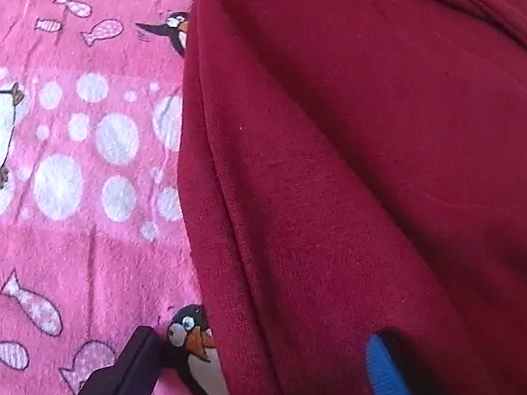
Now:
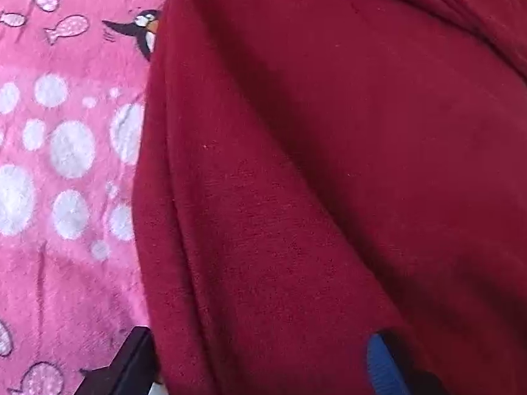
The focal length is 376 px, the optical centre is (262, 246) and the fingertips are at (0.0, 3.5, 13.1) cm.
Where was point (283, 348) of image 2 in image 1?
[327, 314]
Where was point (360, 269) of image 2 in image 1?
[398, 238]
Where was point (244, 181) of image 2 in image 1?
[282, 159]
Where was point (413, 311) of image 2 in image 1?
[453, 283]
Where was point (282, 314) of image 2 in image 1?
[326, 280]
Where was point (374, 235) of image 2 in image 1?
[410, 206]
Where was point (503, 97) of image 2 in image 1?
[521, 78]
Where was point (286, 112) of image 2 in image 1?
[317, 97]
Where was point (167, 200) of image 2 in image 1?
[210, 181]
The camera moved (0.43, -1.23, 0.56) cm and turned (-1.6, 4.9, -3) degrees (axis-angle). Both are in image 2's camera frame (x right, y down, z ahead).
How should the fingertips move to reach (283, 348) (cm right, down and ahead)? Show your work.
Same point in image 1: (327, 314)
Lens distortion: small
Corrected for the turn = (327, 314) rotated by (1.6, -4.9, 3) degrees = (291, 305)
Shift in y = 305 − 348 = -43 px
Pixels from centre = 305 − 246 = 59 px
Depth = (focal length × move down − pixels from centre × move ahead) / shift = (376 × (-1.23) − 59 × 0.56) / (-43) = (-462.48 − 33.04) / (-43) = -495.52 / (-43) = 11.5 cm
Right of the camera = (x − centre x) × depth / focal length = (283 − 262) × 11.5 / 376 = 0.6 cm
Down from the camera = (y − centre y) × depth / focal length = (348 − 246) × 11.5 / 376 = 3.1 cm
Offset = (right, down, depth) − fingertips = (0.6, 3.1, 11.5) − (0.0, 3.5, 13.1) = (0.6, -0.4, -1.6) cm
Would closing now pinch that exact spot? yes
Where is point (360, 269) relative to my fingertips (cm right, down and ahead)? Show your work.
Same point in image 1: (398, 238)
Lens distortion: small
Corrected for the turn = (398, 238) rotated by (1.6, -4.9, 3) degrees = (363, 234)
Shift in y = 234 − 269 = -35 px
Pixels from centre = 234 − 246 = -12 px
Depth = (focal length × move down − pixels from centre × move ahead) / shift = (376 × (-1.23) − (-12) × 0.56) / (-35) = (-462.48 − (-6.72)) / (-35) = -455.76 / (-35) = 13.0 cm
Right of the camera = (x − centre x) × depth / focal length = (360 − 262) × 13.0 / 376 = 3.4 cm
Down from the camera = (y − centre y) × depth / focal length = (269 − 246) × 13.0 / 376 = 0.8 cm
Offset = (right, down, depth) − fingertips = (3.4, 0.8, 13.0) − (0.0, 3.5, 13.1) = (3.4, -2.7, -0.1) cm
Would closing now pinch that exact spot? no
